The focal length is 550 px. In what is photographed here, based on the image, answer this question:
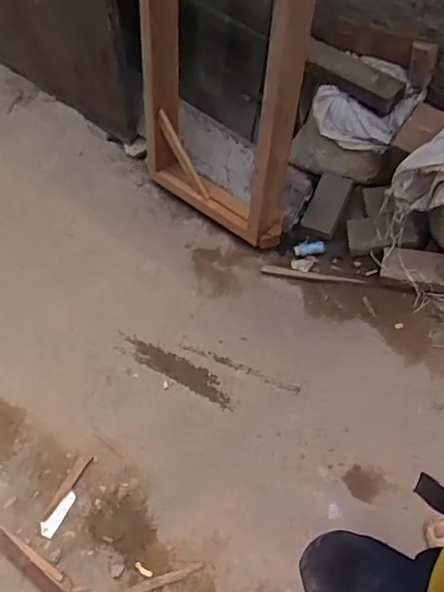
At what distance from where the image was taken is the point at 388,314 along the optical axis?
1.666 meters

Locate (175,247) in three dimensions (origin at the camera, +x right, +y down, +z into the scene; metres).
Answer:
(-0.154, -0.161, 1.925)

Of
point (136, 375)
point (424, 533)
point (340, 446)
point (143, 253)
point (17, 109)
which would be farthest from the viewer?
point (17, 109)

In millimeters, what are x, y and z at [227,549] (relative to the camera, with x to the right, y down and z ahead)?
(14, 671, 1392)

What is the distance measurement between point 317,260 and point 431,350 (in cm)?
47.0

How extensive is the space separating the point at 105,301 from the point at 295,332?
63.6cm

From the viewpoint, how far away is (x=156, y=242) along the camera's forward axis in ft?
6.352

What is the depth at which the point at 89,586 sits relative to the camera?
1.398 metres

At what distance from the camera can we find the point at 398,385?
1.558 metres

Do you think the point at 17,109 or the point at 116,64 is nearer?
the point at 116,64

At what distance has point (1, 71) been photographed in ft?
8.003

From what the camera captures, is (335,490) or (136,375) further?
(136,375)

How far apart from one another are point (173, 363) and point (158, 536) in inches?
19.86

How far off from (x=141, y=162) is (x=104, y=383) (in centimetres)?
88.4

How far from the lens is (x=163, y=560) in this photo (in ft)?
4.603

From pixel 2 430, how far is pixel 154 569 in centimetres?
63.6

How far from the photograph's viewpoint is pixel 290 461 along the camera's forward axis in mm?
1464

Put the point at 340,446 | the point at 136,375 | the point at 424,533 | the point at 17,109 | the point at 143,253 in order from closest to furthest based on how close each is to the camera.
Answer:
1. the point at 424,533
2. the point at 340,446
3. the point at 136,375
4. the point at 143,253
5. the point at 17,109

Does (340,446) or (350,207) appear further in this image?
(350,207)

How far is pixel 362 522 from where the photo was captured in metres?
1.349

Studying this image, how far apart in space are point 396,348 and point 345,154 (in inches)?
26.05

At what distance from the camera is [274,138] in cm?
154.5

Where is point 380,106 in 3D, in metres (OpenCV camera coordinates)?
(0.493, -0.579, 1.706)
